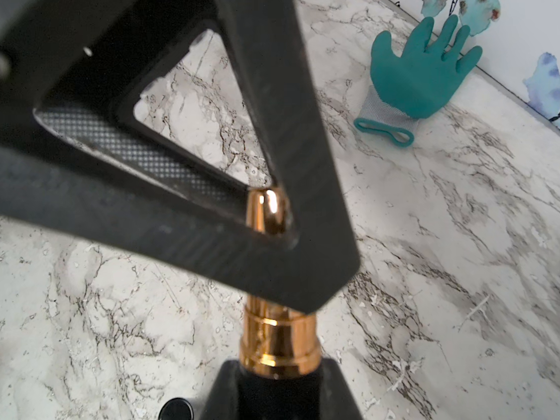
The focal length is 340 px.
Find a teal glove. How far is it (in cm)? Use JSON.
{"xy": [416, 81], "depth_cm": 41.3}
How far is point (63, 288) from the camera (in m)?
0.295
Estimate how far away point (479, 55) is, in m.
0.433
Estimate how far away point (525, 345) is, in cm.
27.8
